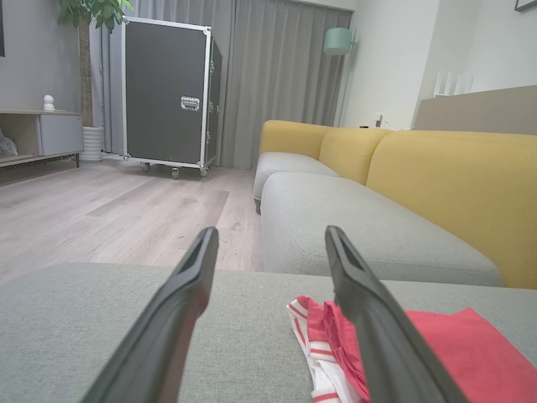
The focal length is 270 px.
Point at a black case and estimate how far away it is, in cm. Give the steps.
Position in the image: (165, 89)
Edge pixels: (169, 166), (171, 22)
Size in the image = sqrt((171 - 169)**2 + (166 - 22)**2) = 144 px
Actual size ~ 116.9 cm
Depth = focal length * actual size / size in the image = 270 * 116.9 / 144 = 219.2 cm
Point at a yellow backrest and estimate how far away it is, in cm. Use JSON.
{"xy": [498, 196], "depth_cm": 75.5}
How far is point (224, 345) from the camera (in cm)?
27.0
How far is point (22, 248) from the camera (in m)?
1.076
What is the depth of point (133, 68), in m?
2.236
